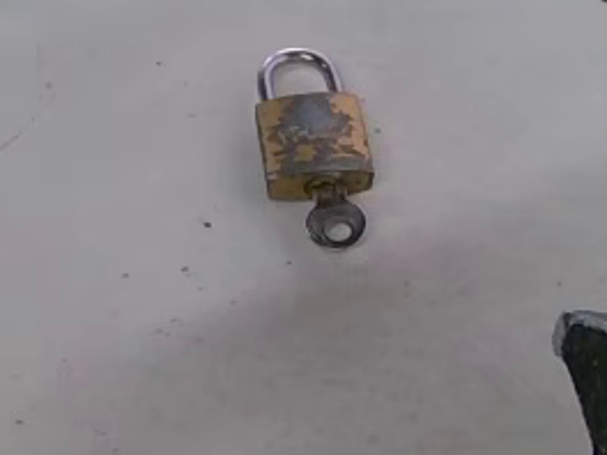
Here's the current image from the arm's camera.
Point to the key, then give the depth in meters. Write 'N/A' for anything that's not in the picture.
column 334, row 226, 0.196 meters
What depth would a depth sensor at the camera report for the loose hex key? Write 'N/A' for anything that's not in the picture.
N/A
